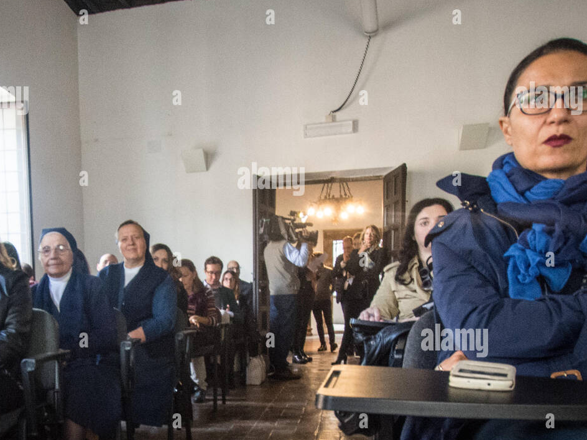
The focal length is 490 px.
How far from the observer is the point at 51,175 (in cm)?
591

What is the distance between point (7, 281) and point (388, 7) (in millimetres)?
5518

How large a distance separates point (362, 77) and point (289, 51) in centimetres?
103

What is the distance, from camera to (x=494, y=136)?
19.0 feet

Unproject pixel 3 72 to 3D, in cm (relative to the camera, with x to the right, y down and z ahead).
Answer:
(-305, -155, 494)

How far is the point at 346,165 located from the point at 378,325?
12.3 ft

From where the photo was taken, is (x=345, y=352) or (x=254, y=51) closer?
(x=345, y=352)

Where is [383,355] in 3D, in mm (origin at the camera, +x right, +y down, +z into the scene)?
(379, 573, 2099)

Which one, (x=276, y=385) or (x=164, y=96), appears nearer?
(x=276, y=385)

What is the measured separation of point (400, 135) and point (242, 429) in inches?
156

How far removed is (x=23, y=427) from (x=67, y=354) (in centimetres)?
36

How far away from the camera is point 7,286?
227 centimetres

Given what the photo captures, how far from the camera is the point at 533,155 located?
1123mm

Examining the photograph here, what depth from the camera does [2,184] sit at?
5.34 m

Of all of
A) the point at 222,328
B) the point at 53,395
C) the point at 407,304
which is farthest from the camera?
the point at 222,328

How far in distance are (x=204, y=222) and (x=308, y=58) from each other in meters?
2.54

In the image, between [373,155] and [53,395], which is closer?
[53,395]

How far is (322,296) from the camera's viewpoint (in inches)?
289

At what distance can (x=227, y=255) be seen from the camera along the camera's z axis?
6.37 metres

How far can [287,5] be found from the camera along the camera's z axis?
6.38 m

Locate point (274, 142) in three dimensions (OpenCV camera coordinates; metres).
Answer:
(-0.25, -1.01, 6.31)

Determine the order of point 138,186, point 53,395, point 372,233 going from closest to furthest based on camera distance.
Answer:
point 53,395
point 372,233
point 138,186

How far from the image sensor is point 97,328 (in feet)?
8.93
